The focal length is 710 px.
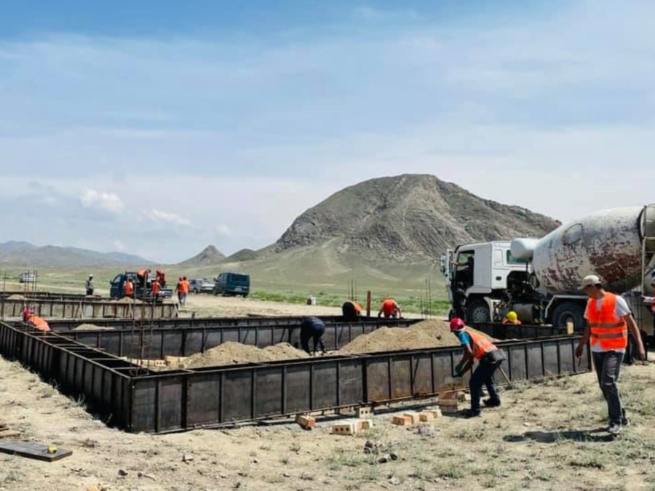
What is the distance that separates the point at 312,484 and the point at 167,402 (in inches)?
110

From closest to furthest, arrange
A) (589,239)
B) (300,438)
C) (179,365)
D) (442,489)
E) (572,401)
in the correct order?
(442,489) < (300,438) < (572,401) < (179,365) < (589,239)

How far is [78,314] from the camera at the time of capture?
28472 mm

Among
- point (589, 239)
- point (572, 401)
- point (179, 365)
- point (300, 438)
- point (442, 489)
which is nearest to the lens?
point (442, 489)

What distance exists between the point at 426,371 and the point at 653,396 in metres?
3.76

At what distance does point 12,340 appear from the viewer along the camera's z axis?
1665 cm

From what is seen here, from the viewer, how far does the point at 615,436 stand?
9114 mm

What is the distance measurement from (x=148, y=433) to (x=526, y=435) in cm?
502

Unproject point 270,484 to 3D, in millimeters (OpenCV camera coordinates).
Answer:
(-602, 2532, 7552)

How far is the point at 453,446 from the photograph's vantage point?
909 centimetres

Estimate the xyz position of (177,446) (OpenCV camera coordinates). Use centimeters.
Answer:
(-184, 247, 882)

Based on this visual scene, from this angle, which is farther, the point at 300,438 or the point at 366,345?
the point at 366,345

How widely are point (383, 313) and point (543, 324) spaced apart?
15.8 ft

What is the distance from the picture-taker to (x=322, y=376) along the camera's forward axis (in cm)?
1092

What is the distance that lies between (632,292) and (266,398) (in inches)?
406

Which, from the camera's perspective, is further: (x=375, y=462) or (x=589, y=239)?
(x=589, y=239)

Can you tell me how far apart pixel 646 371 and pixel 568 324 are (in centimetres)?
305

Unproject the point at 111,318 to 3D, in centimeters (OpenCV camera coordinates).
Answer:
(-789, 267, 2637)

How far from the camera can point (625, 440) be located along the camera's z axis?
896 centimetres

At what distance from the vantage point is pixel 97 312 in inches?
1139

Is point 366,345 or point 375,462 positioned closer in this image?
point 375,462

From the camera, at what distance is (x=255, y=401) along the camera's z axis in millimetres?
10234

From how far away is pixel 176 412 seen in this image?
31.3 feet
